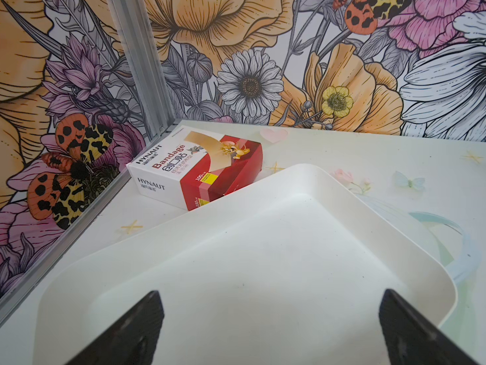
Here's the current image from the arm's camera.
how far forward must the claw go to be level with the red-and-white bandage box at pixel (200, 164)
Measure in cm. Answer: 18.1
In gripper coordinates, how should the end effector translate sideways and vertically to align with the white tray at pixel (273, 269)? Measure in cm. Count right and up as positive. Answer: [-0.1, -8.2]
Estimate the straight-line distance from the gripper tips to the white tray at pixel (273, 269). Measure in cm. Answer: 12.4
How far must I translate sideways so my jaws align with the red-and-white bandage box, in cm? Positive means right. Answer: -8.8
